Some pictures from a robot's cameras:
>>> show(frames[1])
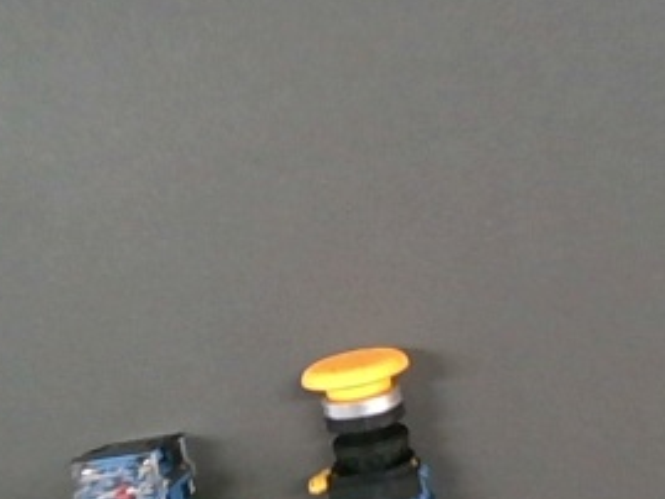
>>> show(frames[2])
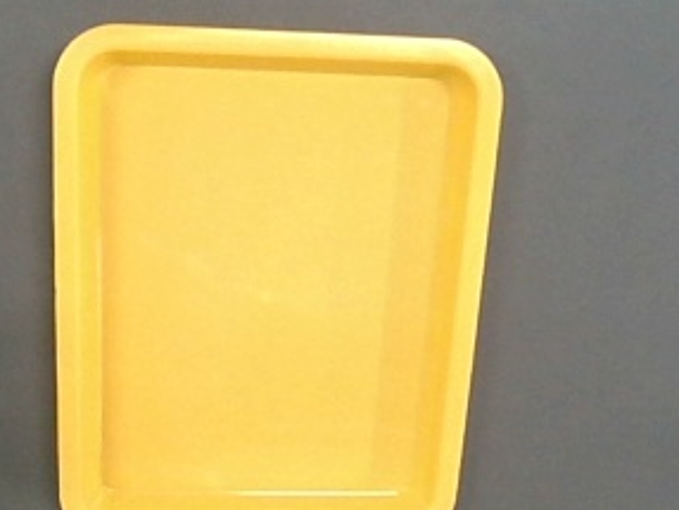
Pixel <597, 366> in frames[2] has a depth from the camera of 65.0 centimetres.
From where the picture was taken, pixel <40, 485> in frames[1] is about 39.2 centimetres away.
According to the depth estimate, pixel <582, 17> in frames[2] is 59.4 centimetres from the camera.
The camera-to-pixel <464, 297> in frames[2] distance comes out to 59.6 centimetres.
